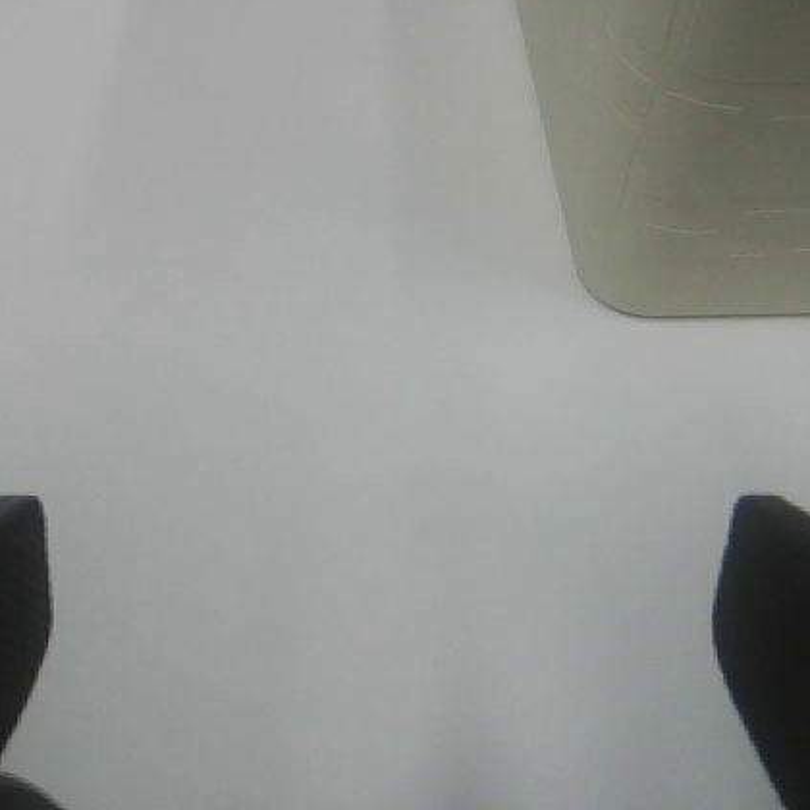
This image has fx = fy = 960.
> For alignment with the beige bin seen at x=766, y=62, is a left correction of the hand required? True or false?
false
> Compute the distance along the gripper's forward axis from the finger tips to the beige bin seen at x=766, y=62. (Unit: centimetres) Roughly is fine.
I'd say 24cm.
